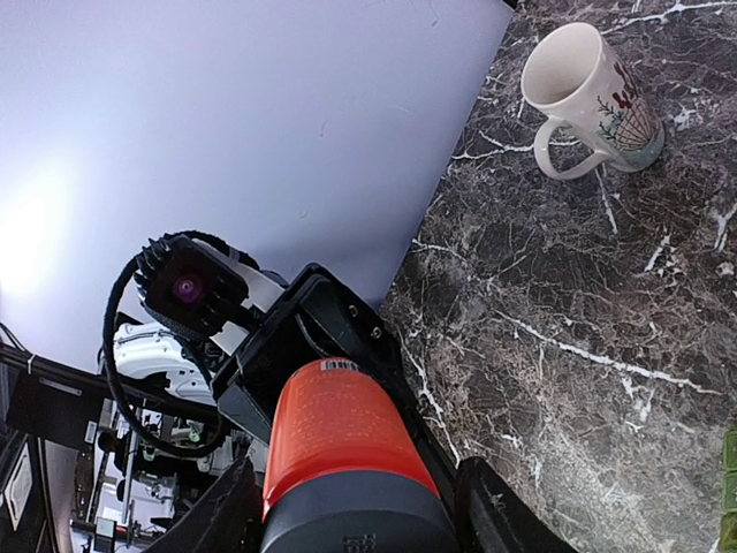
What is the forward (approach-axis) distance from the jaw tips to the beige mug at <559, 77> (metres)? A rough figure will do.
=> Around 0.29 m forward.
vertical offset, wrist-cam image, gripper line to the beige mug at <559, 77>
(Unit: metres) A rough figure will do.
=> 0.12 m up in the tool frame.
Should the hand be moved left or right to match up with the beige mug at <559, 77>?
=> I'd say right.
